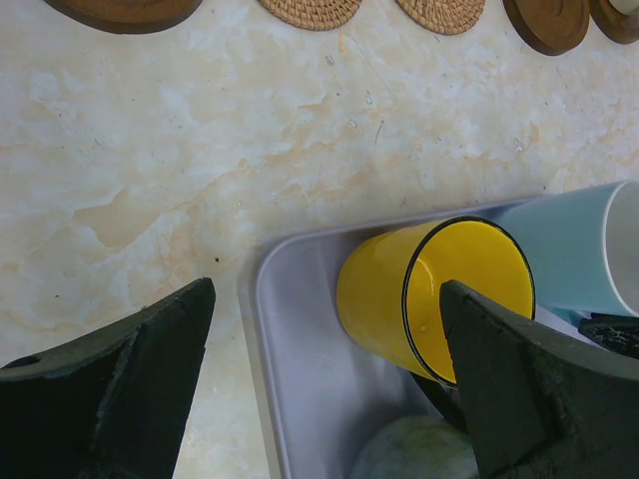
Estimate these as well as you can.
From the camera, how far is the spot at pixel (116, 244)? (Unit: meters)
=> 0.212 meters
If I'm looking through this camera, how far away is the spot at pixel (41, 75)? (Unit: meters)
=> 0.204 meters
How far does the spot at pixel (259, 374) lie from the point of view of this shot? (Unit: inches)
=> 9.3 inches
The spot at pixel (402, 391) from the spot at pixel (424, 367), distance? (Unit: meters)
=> 0.102 meters
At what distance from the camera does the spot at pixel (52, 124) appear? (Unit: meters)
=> 0.204 meters
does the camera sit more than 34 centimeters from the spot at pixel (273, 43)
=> no
